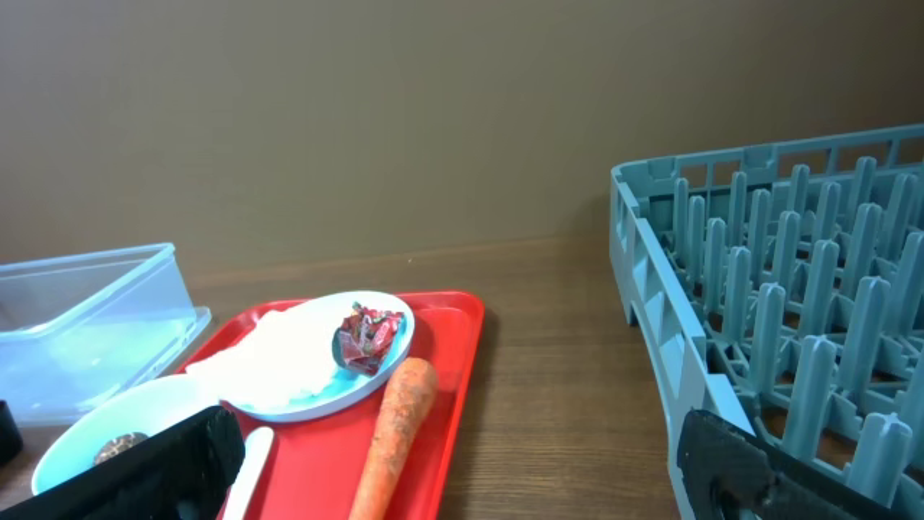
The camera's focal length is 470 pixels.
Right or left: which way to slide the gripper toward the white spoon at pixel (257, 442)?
left
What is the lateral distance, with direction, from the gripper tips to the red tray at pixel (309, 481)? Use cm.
10.4 cm left
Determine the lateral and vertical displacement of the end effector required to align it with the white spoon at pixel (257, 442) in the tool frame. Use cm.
15.5 cm left, 20.6 cm down
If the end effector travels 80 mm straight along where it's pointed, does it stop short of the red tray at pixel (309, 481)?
yes
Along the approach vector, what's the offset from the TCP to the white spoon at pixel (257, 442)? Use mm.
194 mm
